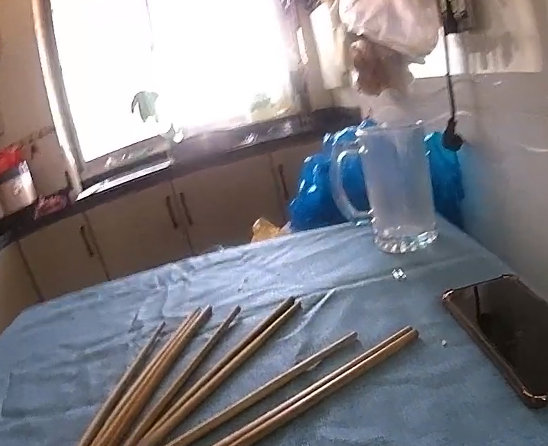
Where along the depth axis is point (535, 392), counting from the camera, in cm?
Around 21.7 cm.
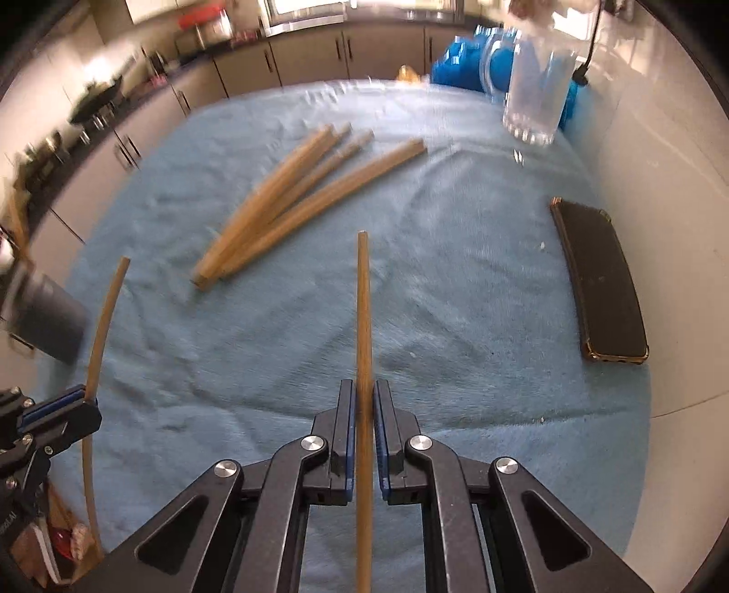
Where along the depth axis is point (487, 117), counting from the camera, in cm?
Around 28.5 cm.
